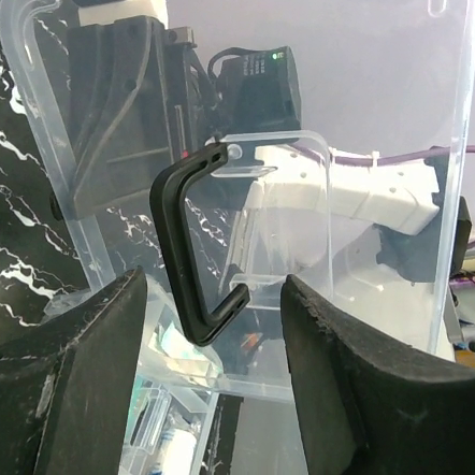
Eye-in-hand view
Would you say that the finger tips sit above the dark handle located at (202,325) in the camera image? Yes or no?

yes

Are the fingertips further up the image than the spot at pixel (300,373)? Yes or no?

yes

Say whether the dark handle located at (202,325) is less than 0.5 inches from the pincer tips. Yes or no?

no

